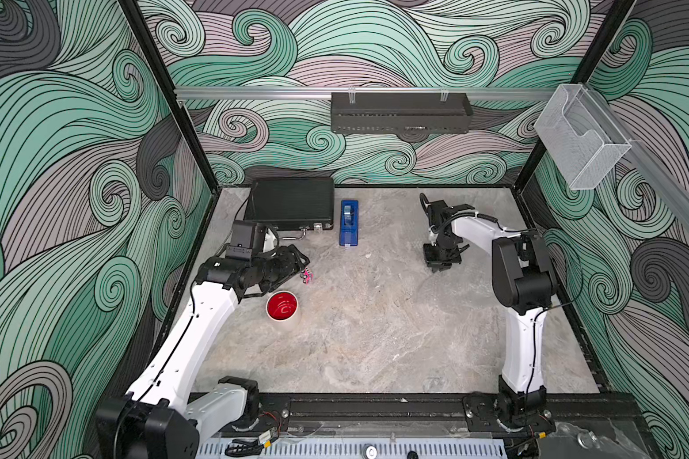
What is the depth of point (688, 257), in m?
0.65
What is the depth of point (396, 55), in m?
0.91
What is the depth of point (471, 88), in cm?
97.3
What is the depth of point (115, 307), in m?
0.77
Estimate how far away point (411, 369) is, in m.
0.82
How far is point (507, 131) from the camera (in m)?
1.10
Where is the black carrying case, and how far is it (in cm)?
(268, 206), 110.1 cm
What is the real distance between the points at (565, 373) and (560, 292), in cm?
26.5
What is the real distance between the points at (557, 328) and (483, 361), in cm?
24.5
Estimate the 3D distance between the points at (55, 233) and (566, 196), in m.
1.31
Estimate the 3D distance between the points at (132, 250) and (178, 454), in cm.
59.1
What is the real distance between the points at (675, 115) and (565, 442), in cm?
74.3
